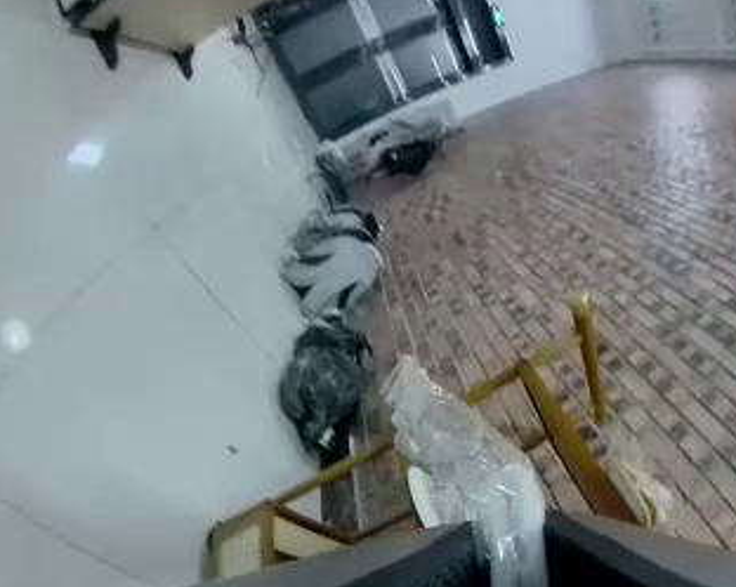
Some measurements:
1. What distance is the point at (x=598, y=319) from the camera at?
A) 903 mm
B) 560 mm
A
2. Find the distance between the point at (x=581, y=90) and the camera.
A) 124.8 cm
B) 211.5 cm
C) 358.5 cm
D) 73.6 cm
C
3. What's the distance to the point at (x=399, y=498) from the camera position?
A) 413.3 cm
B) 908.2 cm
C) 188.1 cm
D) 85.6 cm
D
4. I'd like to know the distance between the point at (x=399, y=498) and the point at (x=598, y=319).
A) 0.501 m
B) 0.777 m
B
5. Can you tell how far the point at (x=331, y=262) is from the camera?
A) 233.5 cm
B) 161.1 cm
B
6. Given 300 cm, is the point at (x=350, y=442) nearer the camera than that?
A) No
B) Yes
B
